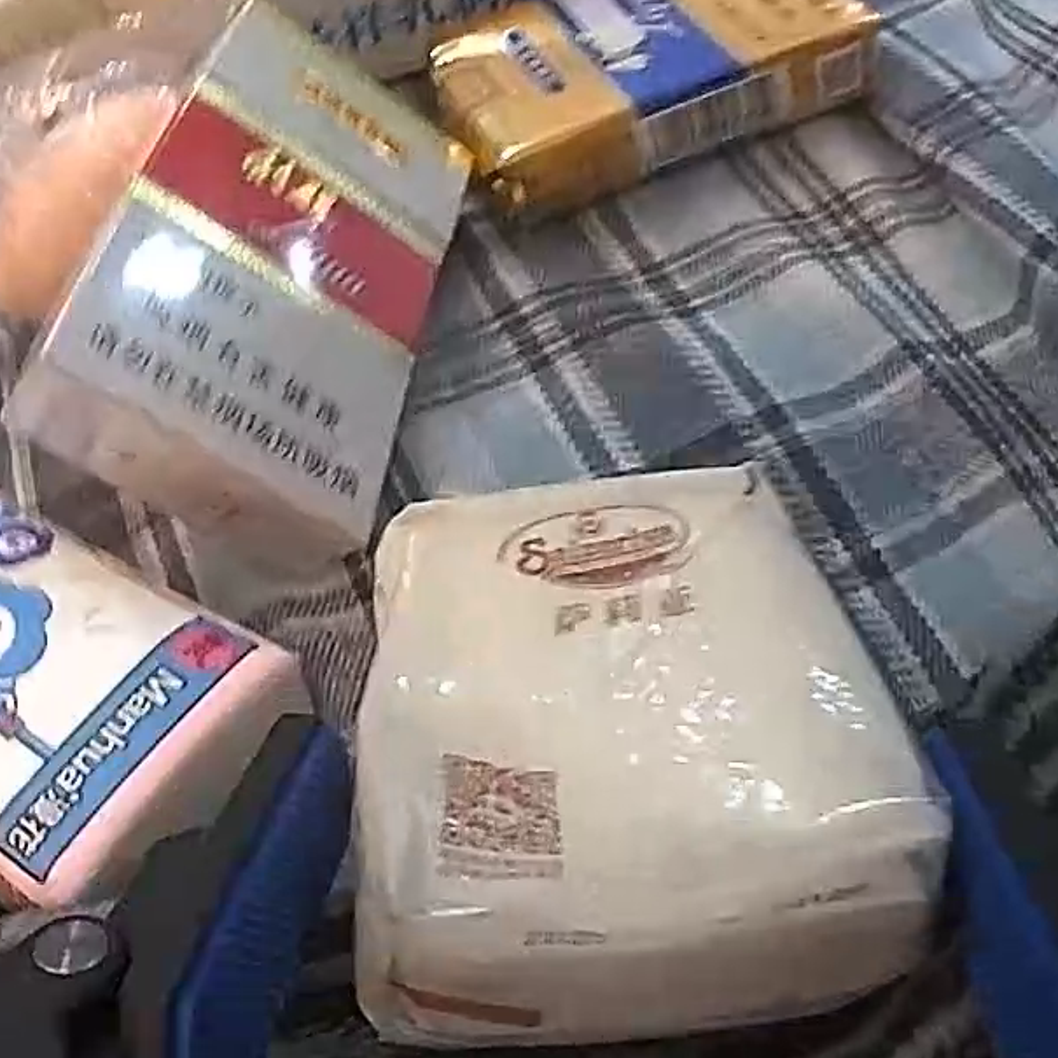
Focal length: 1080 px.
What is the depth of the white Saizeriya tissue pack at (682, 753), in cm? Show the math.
Real size ≈ 5.8 cm
Endpoints: (358, 778), (909, 736)
Size in the image = √((909 − 358)² + (778 − 736)²) = 553 px
Depth = focal length × real size / size in the image = 1080 × 5.8 / 553 = 11.3 cm
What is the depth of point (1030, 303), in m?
0.191
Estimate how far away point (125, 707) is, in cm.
12.4
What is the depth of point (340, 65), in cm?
18.1
